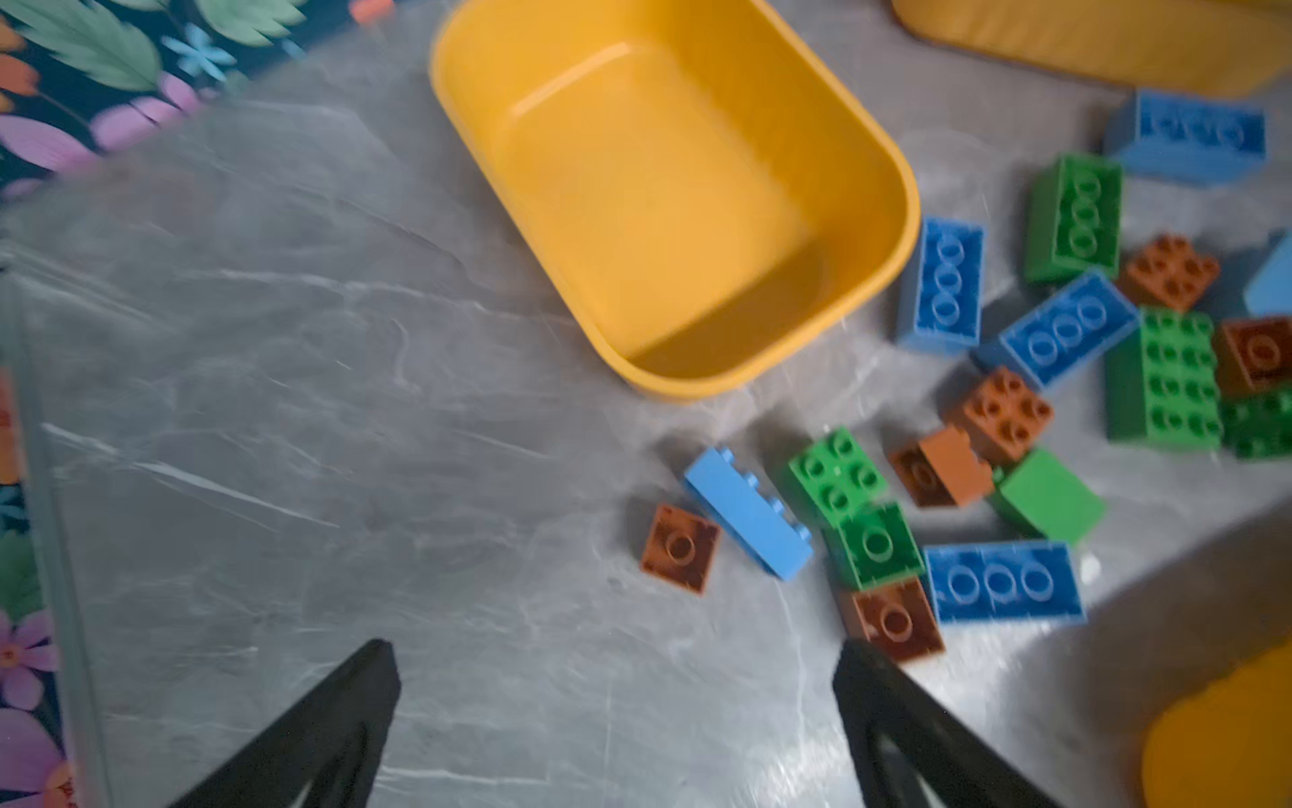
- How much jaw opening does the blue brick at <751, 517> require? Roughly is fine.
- 2 cm
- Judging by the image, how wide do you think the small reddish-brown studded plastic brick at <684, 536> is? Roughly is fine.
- 3 cm
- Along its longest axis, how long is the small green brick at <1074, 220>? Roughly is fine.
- 7 cm
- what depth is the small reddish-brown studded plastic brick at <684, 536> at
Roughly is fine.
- 22 cm
